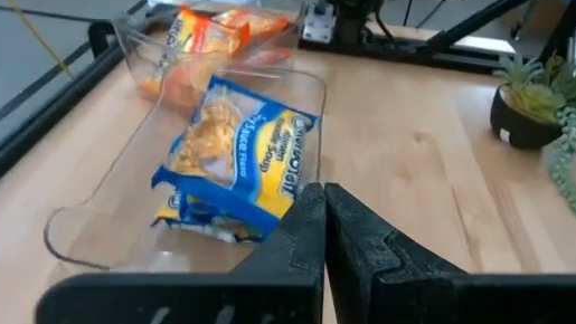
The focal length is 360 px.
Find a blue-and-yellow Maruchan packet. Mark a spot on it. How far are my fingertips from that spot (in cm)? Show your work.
Where the fingertips would meet: at (325, 206), depth: about 11.0 cm
Blue-and-yellow Maruchan packet: at (235, 158), depth: about 29.5 cm
Ahead = object depth - fingertip depth = 29.5 - 11.0 = 18.5 cm
Right of the fingertips: about -5.6 cm
Down from the fingertips: about -0.7 cm
Distance = sqrt(ahead^2 + right^2 + down^2) = sqrt(18.5^2 + (-5.6)^2 + (-0.7)^2) = 19.3 cm
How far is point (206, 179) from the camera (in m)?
0.28
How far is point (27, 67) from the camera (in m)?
2.07
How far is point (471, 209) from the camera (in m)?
0.40
